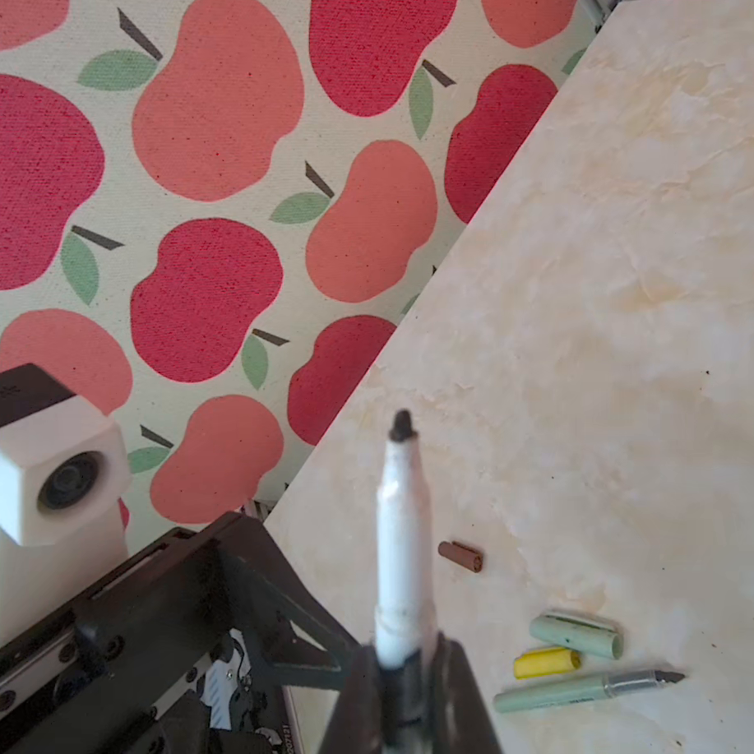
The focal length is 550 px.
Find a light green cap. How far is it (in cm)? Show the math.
Pixel: (577, 632)
Edges: (532, 621), (622, 645)
Size in pixels = √((622 − 532)² + (645 − 621)²) = 93 px
Real size ≈ 5.5 cm
Distance from the camera = focal length × real size / size in pixels = 550 × 5.5 / 93 = 32.5 cm
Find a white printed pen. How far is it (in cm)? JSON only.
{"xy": [400, 538], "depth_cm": 7.8}
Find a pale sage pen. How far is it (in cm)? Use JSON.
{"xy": [581, 690], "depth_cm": 31.3}
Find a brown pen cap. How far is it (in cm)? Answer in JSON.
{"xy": [460, 556], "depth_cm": 42.2}
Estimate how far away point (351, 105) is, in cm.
59.3
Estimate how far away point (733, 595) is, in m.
0.288
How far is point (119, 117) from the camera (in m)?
0.516
